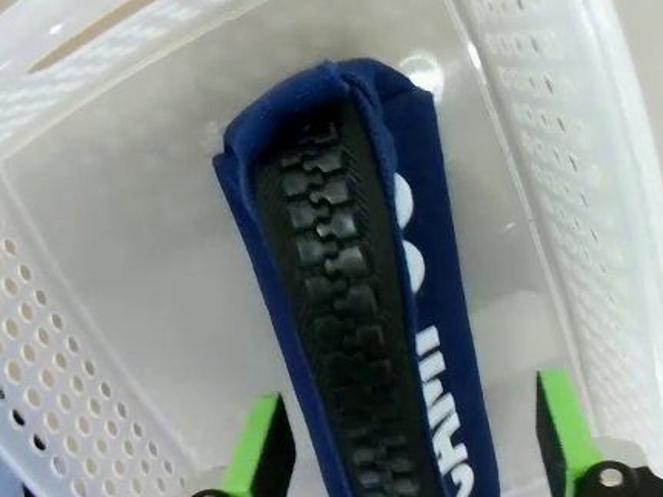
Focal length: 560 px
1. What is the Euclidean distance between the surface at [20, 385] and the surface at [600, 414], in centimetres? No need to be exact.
25 centimetres.
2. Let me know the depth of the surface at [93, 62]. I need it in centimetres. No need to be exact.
16 centimetres.
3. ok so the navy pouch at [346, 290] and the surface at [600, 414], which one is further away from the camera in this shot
The surface at [600, 414].
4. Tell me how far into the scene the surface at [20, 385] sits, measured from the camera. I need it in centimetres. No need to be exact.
17 centimetres.
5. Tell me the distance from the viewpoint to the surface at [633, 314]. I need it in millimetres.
152 millimetres.
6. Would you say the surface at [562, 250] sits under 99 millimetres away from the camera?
No.
